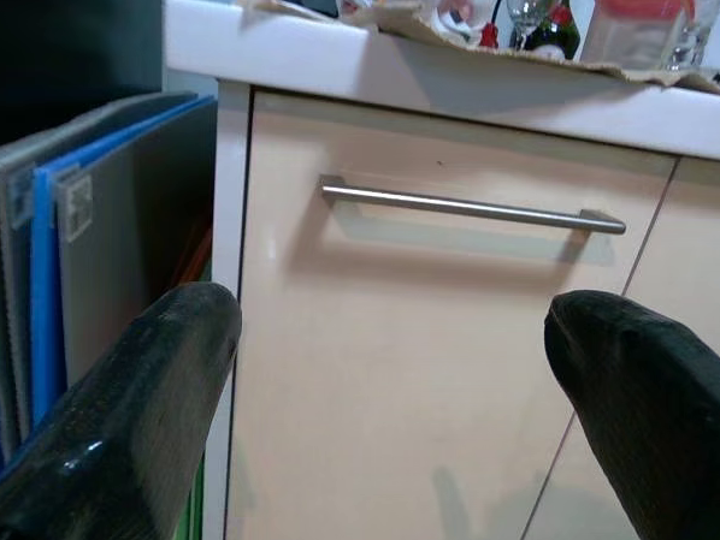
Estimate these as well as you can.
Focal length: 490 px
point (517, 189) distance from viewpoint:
322 millimetres
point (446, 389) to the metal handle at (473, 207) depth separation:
78 millimetres
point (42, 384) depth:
252 millimetres
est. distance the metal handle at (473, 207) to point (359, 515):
293 millimetres
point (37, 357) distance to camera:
247 millimetres
